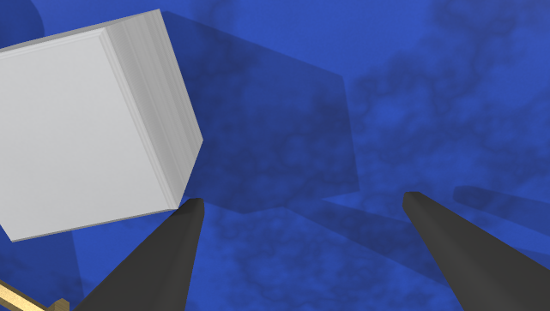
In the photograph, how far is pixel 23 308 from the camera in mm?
164

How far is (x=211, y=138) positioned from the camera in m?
0.136

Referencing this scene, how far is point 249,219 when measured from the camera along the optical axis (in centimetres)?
15.3

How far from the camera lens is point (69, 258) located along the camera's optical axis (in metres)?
0.160

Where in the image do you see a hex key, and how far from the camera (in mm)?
(21, 302), 164 mm

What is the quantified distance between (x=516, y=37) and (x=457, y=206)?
0.221ft

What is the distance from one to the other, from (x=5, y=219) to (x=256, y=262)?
0.097 metres

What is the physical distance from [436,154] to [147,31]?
11.0cm

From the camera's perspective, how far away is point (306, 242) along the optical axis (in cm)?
15.9

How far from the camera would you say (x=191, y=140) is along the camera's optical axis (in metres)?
0.120

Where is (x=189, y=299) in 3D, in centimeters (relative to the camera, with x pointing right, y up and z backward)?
(-4.0, -6.6, -17.2)

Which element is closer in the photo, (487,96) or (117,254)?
(487,96)

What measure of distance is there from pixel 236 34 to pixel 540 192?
13.5cm

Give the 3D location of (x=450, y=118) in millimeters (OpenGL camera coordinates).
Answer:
(64, 14, -135)

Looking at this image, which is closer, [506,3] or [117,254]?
[506,3]

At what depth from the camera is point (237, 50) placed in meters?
0.122

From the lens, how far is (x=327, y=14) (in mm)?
118

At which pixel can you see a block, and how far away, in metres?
(69,126), 0.083 metres

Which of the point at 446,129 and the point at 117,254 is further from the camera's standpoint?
the point at 117,254
